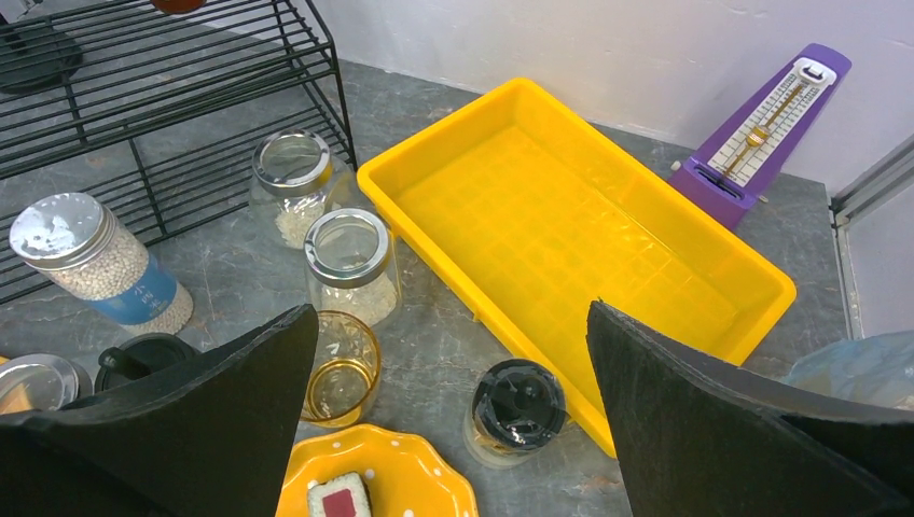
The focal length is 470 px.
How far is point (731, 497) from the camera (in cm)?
7.2
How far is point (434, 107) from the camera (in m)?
0.609
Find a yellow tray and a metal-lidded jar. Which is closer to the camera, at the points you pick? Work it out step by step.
Yellow tray: pixel (543, 223), depth ≈ 52.0 cm
Metal-lidded jar: pixel (71, 239), depth ≈ 31.0 cm
Comparison: 31.0 < 52.0
Closer to the camera: metal-lidded jar
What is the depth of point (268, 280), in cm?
46.8
